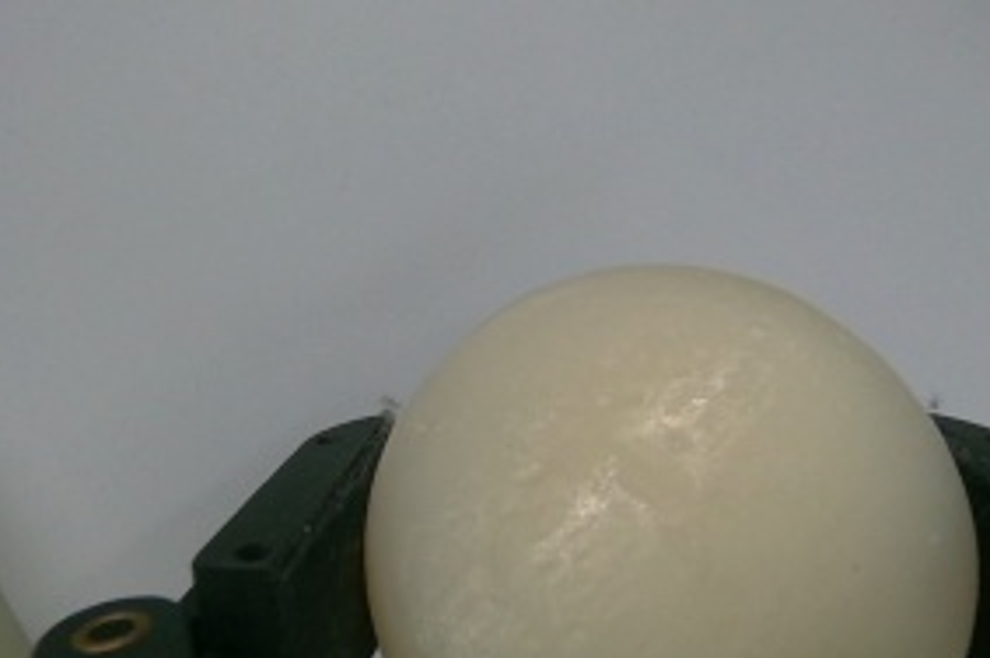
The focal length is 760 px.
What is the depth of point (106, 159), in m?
0.23
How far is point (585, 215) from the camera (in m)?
0.22
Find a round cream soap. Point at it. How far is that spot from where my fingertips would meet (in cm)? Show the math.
Where the fingertips would meet: at (635, 470), depth ≈ 11.4 cm
Round cream soap: at (669, 551), depth ≈ 6.8 cm
Ahead = object depth - fingertip depth = 6.8 - 11.4 = -4.6 cm
Right of the fingertips ≈ -0.1 cm
Down from the fingertips ≈ 0.4 cm
Straight-line distance = sqrt(ahead^2 + right^2 + down^2) = sqrt((-4.6)^2 + (-0.1)^2 + 0.4^2) = 4.6 cm
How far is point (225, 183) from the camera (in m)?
0.23
